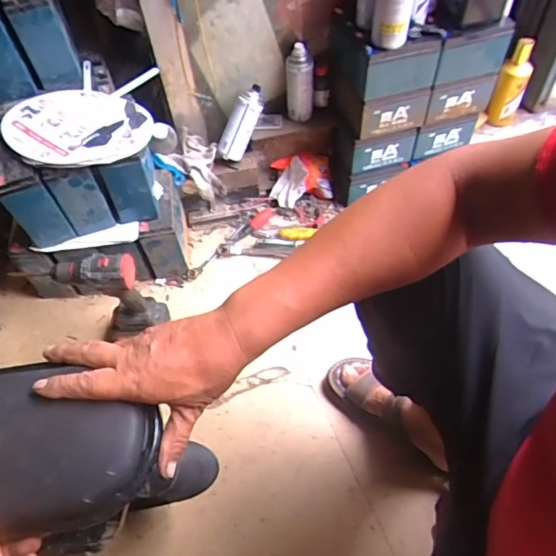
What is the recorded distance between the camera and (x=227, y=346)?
1.354ft

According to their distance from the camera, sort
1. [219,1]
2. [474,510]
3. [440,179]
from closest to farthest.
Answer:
[440,179]
[474,510]
[219,1]

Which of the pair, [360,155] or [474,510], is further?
[360,155]

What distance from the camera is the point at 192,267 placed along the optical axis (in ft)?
3.798

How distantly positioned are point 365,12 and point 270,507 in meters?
0.966

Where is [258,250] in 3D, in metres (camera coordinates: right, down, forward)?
(-0.047, -0.066, 1.138)

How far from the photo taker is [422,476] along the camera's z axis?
84.4 centimetres

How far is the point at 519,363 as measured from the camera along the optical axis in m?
0.473

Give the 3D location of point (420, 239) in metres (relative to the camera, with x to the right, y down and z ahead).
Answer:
(0.121, -0.033, 0.407)

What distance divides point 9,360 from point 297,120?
2.772 ft

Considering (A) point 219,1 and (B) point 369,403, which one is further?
(A) point 219,1

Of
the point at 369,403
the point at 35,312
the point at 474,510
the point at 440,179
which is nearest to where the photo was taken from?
the point at 440,179

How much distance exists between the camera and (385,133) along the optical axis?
1.083 meters

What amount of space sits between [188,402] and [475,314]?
293 mm

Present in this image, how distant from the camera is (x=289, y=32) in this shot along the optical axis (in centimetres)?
105.3

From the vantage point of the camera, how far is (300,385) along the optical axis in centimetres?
95.5

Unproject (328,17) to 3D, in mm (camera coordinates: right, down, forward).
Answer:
(112, -570, 1052)

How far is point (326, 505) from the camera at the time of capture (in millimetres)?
824

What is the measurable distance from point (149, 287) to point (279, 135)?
0.476 meters

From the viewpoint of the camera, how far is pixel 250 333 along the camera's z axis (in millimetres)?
414

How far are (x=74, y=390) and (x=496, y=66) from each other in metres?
1.052

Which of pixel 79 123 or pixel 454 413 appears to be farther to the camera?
pixel 79 123

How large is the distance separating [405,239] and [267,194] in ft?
2.804
